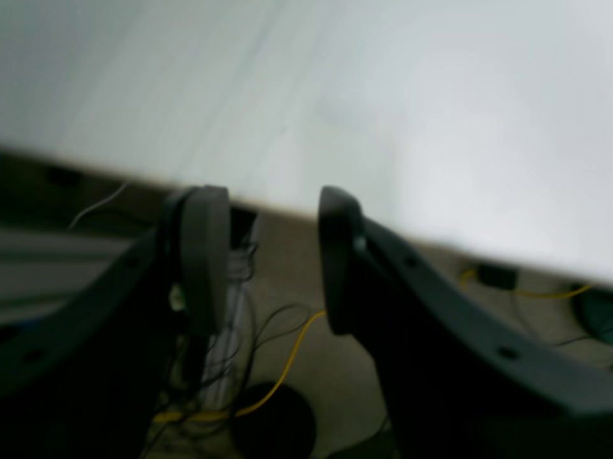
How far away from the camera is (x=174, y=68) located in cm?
17.8

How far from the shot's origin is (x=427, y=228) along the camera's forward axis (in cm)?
16.9

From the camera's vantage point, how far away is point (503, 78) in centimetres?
17.3

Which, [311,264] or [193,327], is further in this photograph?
[311,264]

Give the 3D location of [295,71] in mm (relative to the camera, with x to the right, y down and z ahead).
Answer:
(-6, -79, 176)

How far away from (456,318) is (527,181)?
13.4 centimetres

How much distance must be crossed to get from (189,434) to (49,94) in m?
0.901

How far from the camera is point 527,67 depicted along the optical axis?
173 millimetres

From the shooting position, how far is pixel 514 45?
6.85 inches

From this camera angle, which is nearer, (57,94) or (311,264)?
(57,94)

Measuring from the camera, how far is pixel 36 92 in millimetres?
178

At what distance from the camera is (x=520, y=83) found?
0.173 m

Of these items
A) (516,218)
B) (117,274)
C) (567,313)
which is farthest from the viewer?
(567,313)

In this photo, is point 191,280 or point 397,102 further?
point 397,102

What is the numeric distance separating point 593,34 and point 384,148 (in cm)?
10.8

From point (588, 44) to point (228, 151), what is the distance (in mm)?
174

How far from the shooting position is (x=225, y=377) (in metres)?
0.862

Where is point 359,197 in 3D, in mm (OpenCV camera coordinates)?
(25, -15, 171)

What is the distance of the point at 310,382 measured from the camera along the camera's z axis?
869 mm

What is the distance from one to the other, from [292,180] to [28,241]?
0.479 ft

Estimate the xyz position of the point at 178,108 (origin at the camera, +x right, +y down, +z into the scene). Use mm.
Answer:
(-66, -62, 174)

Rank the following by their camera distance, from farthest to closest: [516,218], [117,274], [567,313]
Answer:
[567,313] → [516,218] → [117,274]

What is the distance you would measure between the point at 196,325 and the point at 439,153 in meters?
0.136
